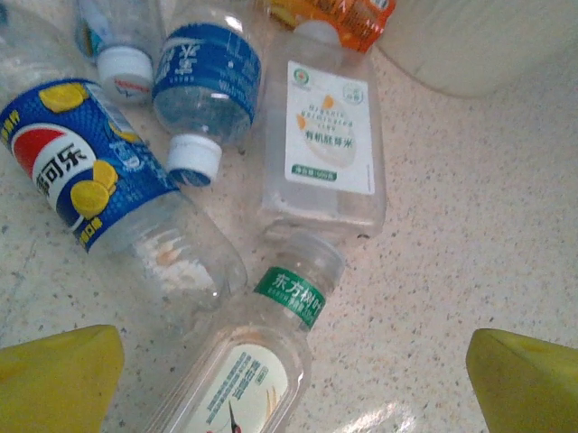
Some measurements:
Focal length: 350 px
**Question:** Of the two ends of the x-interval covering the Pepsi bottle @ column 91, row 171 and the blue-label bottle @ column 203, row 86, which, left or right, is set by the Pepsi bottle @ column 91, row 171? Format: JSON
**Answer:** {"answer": "left"}

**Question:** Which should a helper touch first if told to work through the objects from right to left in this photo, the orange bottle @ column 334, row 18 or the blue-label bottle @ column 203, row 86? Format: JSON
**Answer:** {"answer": "the orange bottle"}

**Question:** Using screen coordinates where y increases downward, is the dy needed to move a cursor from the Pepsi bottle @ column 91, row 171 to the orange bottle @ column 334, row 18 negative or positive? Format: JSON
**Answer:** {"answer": "negative"}

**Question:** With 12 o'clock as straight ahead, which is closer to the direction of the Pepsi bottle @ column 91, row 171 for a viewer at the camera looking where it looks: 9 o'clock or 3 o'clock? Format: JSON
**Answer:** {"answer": "9 o'clock"}

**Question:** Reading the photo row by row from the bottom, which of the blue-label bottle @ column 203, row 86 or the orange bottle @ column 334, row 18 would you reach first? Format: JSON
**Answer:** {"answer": "the blue-label bottle"}

